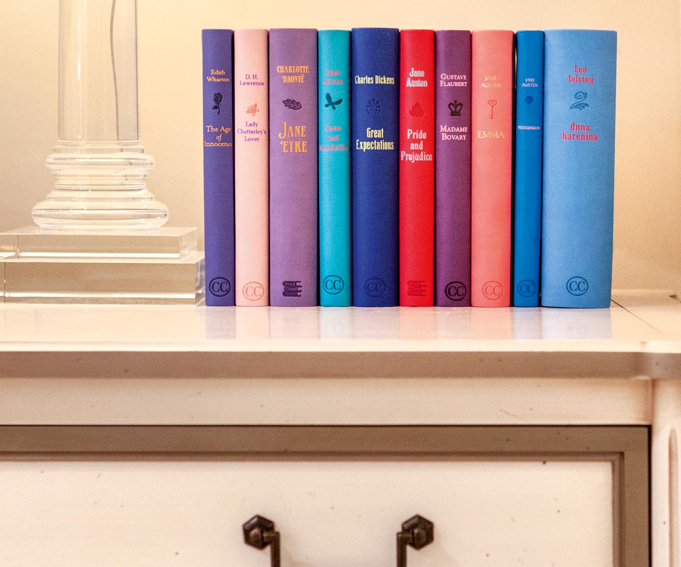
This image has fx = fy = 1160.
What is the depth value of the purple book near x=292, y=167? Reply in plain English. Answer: It's 819 mm away.
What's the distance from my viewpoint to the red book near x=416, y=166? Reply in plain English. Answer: Its depth is about 820 mm.
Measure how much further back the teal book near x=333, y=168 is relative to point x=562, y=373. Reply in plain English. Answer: That's about 151 mm.
